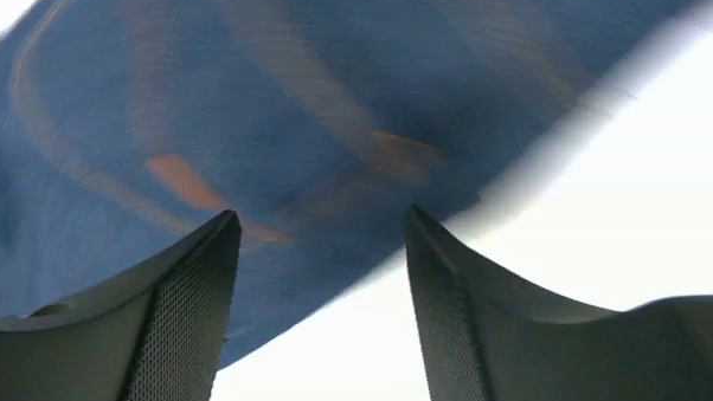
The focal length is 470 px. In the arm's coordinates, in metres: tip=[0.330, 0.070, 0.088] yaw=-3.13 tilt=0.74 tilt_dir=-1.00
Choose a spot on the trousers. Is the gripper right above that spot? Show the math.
Trousers: pixel (347, 36)
Where the gripper would land: (377, 174)
Gap right in the picture ≈ -0.011 m
Gap up in the picture ≈ 0.055 m
Picture right, in the arm's axes = (cos(yaw), sin(yaw)) = (cos(-3.13), sin(-3.13)) = (-1.000, -0.012)
Picture up, in the arm's axes = (-sin(yaw), cos(yaw)) = (0.012, -1.000)
Move = gap right * picture right + gap up * picture up = -0.011 * (-1.000, -0.012) + 0.055 * (0.012, -1.000) = (0.012, -0.055) m
Target = tip + move = (0.330, 0.070) + (0.012, -0.055) = (0.342, 0.015) m
Distance to move = sqrt(0.012^2 + (-0.055)^2) = 0.056 m
Lined up (within 0.02 m)? 0.056 >= 0.02, so no
